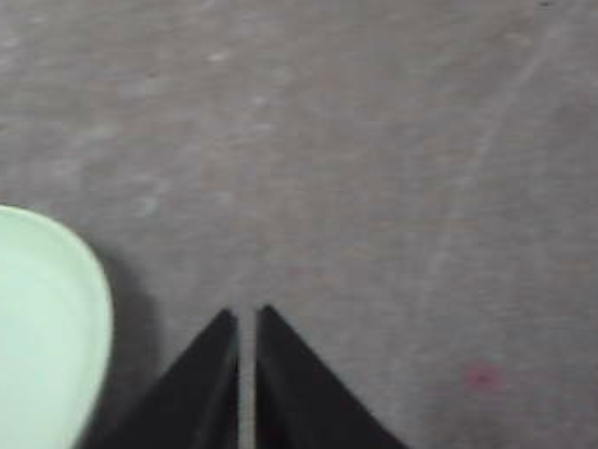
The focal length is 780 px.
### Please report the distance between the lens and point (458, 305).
28.4 centimetres

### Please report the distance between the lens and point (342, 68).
42.7 centimetres

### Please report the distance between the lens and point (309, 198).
34.4 centimetres

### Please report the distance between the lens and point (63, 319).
29.6 centimetres

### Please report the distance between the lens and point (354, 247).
31.5 centimetres

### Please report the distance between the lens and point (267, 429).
10.7 centimetres

